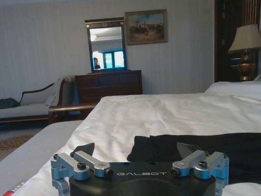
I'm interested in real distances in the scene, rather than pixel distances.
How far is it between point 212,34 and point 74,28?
8.936 ft

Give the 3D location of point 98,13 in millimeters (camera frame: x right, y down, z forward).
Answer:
(-610, -1624, 3518)

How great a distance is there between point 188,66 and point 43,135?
316.7 cm

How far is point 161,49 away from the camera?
367.8 centimetres

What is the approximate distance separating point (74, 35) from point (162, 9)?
176.4 cm

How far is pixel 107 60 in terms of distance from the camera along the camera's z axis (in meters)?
3.61

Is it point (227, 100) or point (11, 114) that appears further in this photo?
point (11, 114)

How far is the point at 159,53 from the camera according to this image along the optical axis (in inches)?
145.09

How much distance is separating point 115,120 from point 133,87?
2375mm

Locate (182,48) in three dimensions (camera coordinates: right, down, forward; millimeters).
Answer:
(1043, -988, 3703)

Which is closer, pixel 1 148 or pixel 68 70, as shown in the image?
pixel 1 148

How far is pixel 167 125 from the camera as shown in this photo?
2.428 feet

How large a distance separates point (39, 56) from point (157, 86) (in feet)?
7.97

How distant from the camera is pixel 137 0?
11.607 ft

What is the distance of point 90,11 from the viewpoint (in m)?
3.50

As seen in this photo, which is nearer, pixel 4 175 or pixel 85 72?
pixel 4 175

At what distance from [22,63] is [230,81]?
409.9 cm

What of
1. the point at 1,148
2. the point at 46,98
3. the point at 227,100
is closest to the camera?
the point at 227,100

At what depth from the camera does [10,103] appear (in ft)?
10.79

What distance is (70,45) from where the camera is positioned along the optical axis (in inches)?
139.98

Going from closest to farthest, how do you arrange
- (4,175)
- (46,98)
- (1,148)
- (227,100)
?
1. (4,175)
2. (227,100)
3. (1,148)
4. (46,98)

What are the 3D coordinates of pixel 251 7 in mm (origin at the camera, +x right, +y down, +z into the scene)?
(1702, -1267, 2638)

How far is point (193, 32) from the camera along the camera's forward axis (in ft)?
12.08
